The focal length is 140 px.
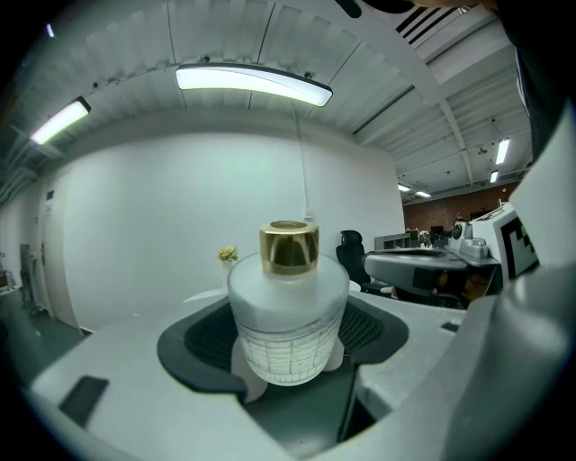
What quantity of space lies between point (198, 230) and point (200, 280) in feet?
1.336

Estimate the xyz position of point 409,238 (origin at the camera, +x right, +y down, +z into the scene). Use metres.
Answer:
(2.043, 0.150, 1.836)

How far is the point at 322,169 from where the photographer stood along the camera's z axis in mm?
1433

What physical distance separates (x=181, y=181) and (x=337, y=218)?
1556 mm

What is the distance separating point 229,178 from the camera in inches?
43.22

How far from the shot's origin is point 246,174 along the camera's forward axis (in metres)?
1.150

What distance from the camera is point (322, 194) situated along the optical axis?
1400mm

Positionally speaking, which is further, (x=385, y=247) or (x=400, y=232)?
(x=400, y=232)

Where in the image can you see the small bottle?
[288,314]

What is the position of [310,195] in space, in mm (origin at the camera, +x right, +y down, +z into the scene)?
(228, -341, 1348)

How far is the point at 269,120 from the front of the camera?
1.274 m

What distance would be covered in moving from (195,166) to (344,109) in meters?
1.817

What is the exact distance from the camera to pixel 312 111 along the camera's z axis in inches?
53.11

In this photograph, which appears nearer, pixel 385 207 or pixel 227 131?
pixel 227 131

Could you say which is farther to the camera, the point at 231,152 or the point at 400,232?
the point at 400,232

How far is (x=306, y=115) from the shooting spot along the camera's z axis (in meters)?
1.408

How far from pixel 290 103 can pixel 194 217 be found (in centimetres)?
154.1

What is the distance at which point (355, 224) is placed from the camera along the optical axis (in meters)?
1.531
